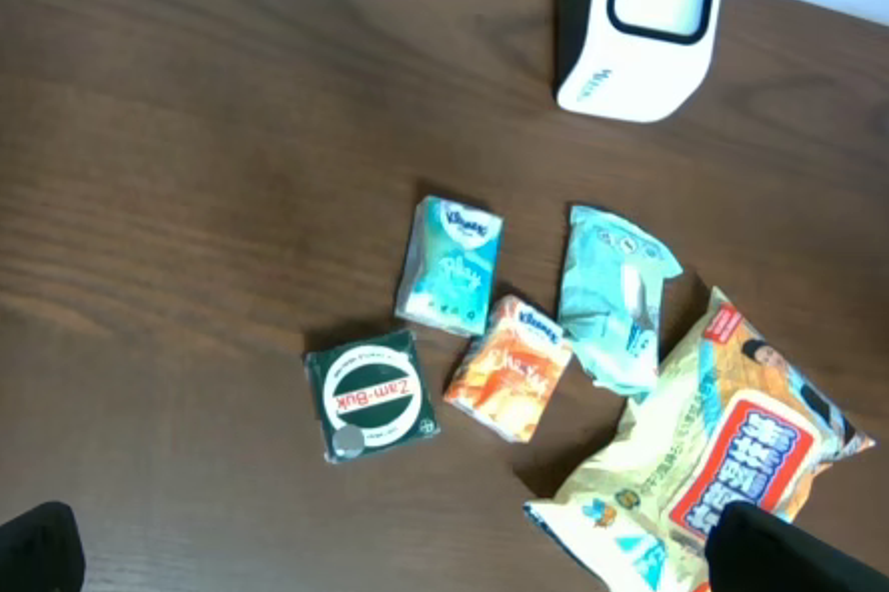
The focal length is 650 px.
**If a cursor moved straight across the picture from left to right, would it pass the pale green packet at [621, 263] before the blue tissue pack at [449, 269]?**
no

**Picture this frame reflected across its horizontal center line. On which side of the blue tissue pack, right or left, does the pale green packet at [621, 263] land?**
right

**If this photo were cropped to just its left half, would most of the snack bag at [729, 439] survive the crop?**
no

